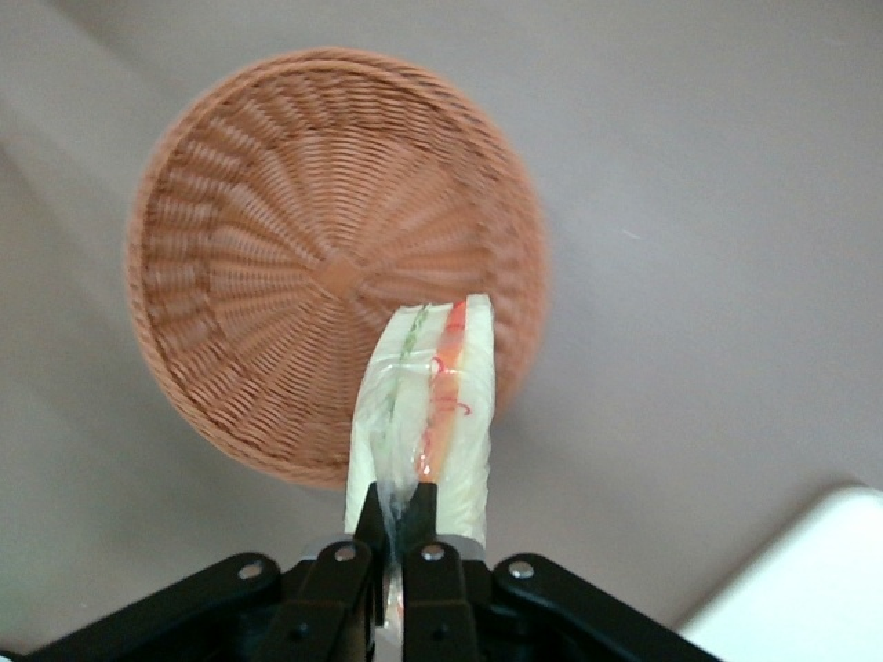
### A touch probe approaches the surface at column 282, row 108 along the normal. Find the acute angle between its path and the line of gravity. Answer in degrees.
53

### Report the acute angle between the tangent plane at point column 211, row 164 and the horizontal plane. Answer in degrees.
55

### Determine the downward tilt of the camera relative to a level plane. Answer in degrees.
81

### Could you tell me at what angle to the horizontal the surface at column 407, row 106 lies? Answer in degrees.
61

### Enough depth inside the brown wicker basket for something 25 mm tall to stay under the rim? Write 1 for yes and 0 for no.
1

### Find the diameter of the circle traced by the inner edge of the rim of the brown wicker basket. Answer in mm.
271

